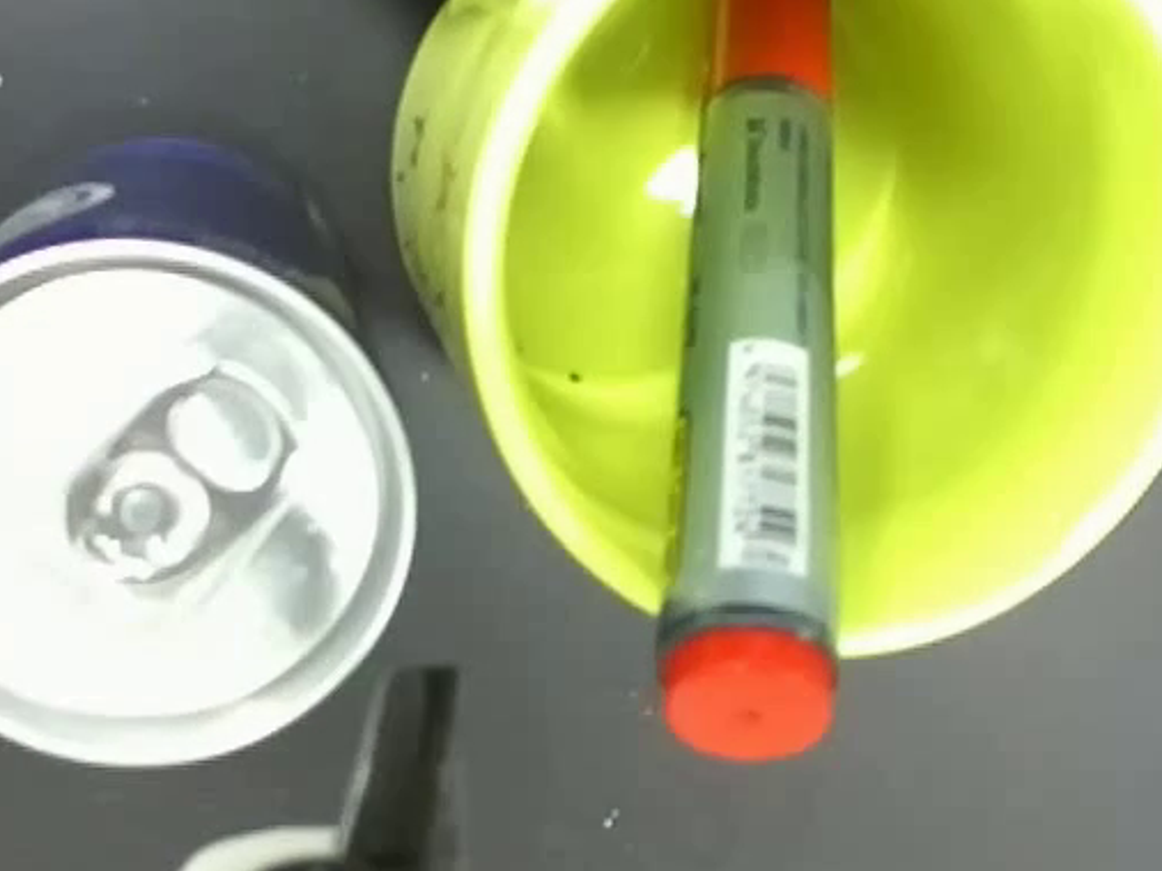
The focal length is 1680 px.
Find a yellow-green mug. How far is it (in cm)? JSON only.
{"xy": [1064, 256], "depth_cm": 20.9}
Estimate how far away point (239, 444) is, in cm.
16.1
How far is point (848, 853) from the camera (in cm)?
31.7
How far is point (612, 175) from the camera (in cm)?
25.6
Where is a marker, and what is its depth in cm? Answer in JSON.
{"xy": [768, 230], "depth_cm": 19.5}
